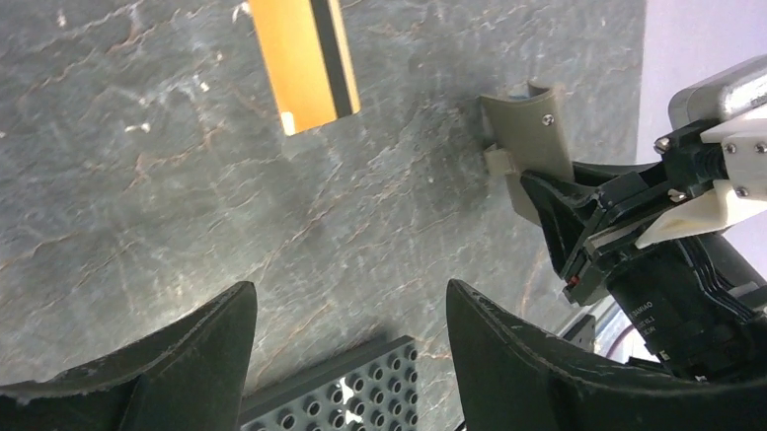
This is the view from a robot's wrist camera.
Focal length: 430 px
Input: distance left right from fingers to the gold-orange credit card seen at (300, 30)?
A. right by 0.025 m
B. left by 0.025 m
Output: B
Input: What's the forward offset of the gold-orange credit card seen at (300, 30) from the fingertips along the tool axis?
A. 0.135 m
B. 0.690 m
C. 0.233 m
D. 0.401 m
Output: A
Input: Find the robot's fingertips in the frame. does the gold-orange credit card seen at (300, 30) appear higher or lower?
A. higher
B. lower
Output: A
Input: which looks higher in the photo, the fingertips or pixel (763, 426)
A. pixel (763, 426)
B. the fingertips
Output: B
